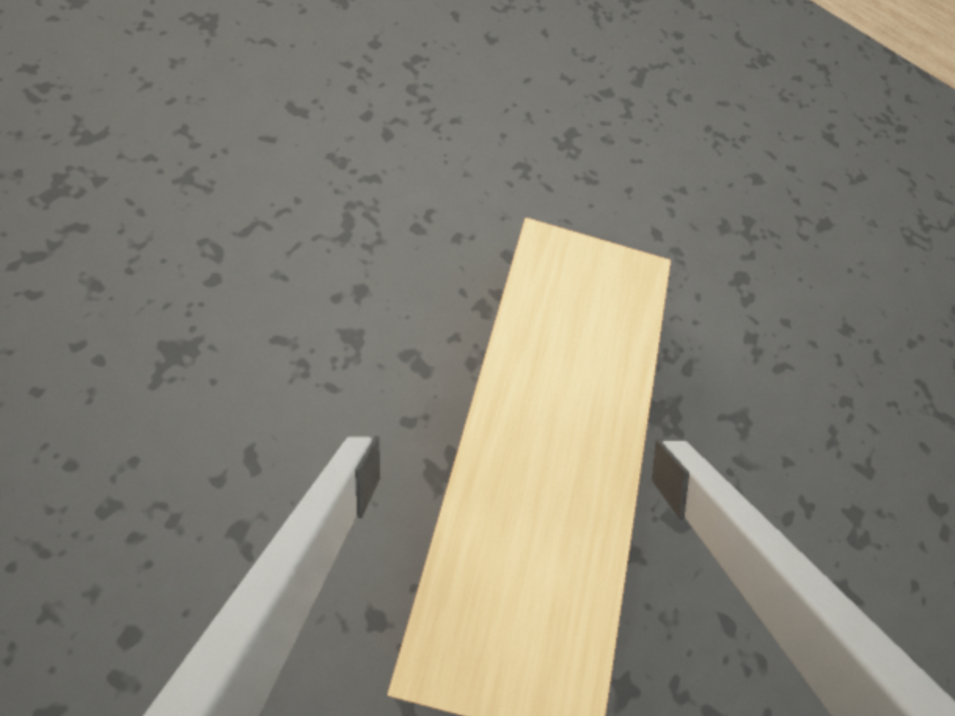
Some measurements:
The fingertips will meet the spot at pixel (112, 209) after a gripper-frame move of 14.7 centimeters to the left, 7.2 centimeters up and 6.6 centimeters forward.
The fingertips will meet the block after a gripper-frame move of 0.7 centimeters to the right, 0.9 centimeters down and 0.6 centimeters back.
The fingertips will meet the spot at pixel (786, 76) after a gripper-frame move of 14.9 centimeters to the right, 14.6 centimeters up and 15.0 centimeters forward.
The fingertips will meet the spot at pixel (38, 24) after a gripper-frame move of 19.8 centimeters to the left, 15.1 centimeters up and 11.2 centimeters forward.
